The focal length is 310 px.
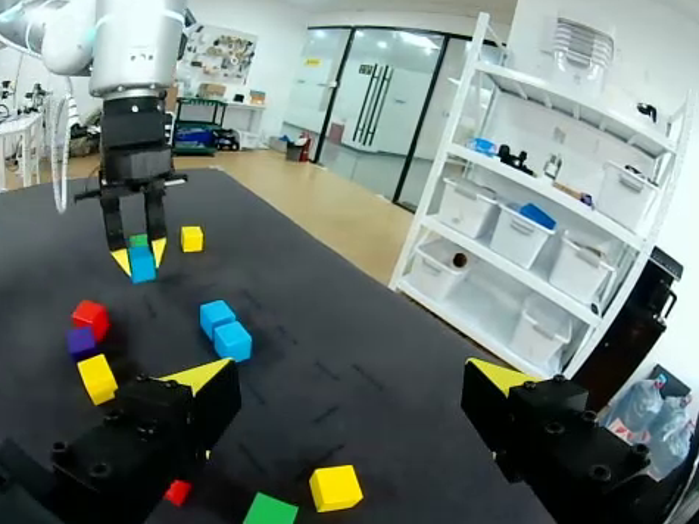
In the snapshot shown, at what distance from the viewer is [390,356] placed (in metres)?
0.372

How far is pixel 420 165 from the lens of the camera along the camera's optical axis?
11.115 ft

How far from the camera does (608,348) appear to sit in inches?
44.48

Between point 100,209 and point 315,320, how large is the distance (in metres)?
0.482

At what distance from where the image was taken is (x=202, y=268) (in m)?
0.420

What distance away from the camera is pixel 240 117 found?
3.885m

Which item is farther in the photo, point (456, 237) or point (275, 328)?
point (456, 237)

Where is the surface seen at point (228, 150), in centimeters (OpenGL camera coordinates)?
(-167.8, 152.2, -388.4)

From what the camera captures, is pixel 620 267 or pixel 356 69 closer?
pixel 620 267

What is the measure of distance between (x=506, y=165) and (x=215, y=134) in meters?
3.539

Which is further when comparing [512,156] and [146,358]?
[512,156]

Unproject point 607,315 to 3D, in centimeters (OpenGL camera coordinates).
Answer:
(115.4, -25.3, -103.2)

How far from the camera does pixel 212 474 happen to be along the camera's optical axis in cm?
18.5

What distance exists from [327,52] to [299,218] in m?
2.864

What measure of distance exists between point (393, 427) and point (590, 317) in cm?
132.5

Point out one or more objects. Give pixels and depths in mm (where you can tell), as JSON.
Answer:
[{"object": "trio", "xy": [268, 515]}, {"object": "blue cube", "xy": [142, 264], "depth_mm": 299}]

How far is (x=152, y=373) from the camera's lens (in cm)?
24.6

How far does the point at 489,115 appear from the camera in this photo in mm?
1627
